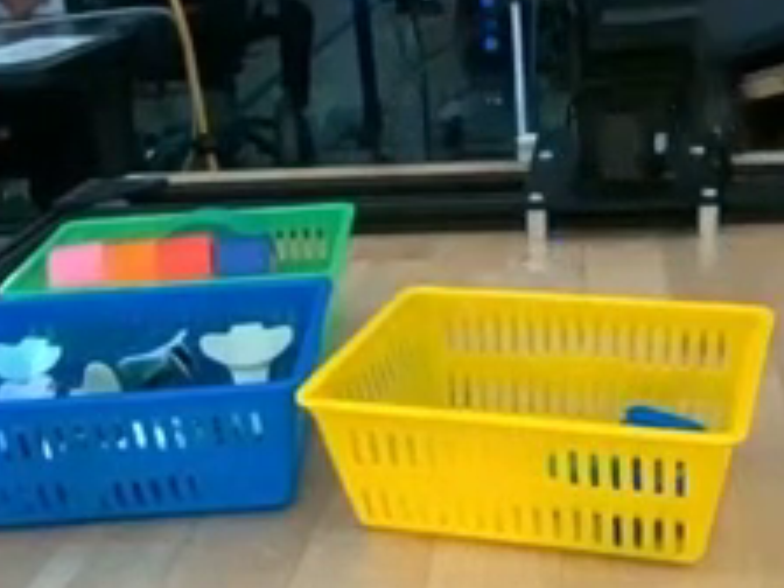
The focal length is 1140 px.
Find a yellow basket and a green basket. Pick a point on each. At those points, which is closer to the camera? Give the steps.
Yellow basket: pixel (488, 351), depth ≈ 48.0 cm
Green basket: pixel (302, 229), depth ≈ 58.7 cm
Compare the depths: 48.0 < 58.7
Closer to the camera: yellow basket
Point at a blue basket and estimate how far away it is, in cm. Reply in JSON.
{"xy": [162, 453], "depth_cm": 40.9}
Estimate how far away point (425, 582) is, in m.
0.382
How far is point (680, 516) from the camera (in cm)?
36.8
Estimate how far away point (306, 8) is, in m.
2.947
